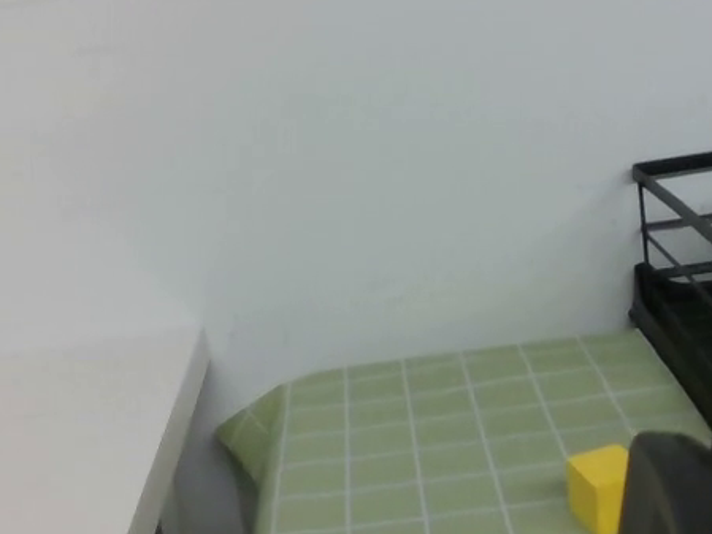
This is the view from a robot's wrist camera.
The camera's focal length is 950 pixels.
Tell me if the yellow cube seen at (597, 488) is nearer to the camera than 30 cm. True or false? false
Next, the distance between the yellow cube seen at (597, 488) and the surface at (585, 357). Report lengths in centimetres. 26.0
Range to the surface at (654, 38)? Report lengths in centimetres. 76.5
